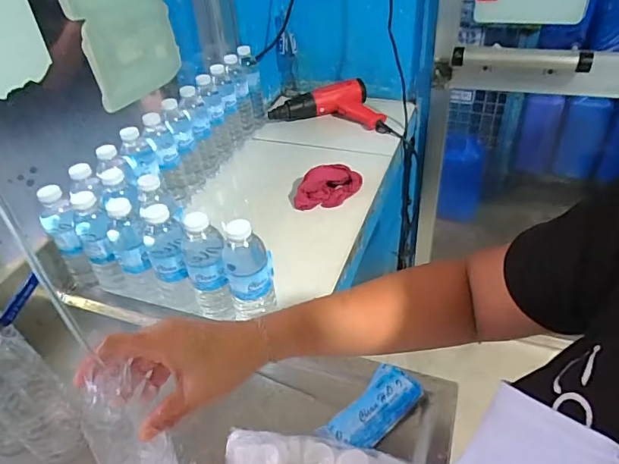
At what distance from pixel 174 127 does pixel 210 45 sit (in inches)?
13.98

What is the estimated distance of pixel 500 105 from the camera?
6.684ft

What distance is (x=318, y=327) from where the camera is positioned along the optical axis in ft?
1.287

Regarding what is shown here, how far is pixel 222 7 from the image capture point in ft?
3.520

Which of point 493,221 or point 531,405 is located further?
point 493,221

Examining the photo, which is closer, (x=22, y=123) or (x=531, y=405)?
(x=531, y=405)

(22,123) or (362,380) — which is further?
(22,123)

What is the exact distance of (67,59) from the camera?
715 mm

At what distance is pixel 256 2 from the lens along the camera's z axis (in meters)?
1.125

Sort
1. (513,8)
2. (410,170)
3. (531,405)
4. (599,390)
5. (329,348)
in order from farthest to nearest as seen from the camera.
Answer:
1. (410,170)
2. (513,8)
3. (329,348)
4. (531,405)
5. (599,390)

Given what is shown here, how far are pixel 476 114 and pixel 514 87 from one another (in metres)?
1.029

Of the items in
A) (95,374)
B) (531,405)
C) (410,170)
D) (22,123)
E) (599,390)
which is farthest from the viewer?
(410,170)

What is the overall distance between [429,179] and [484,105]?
2.759 feet

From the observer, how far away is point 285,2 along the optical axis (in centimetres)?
117.5

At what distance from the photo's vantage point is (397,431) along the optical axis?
52.7 cm

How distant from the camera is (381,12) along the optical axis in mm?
1182

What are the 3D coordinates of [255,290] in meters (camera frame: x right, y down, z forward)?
(-0.072, 0.077, 0.605)

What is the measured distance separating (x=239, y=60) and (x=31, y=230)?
611 millimetres

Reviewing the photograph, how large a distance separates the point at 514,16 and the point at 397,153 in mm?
402

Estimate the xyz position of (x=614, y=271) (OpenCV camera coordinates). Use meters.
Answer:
(0.177, 0.023, 0.264)

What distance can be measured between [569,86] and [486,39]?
875mm

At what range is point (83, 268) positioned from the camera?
2.409 ft

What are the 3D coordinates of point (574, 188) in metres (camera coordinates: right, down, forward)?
(1.088, -0.179, 1.872)
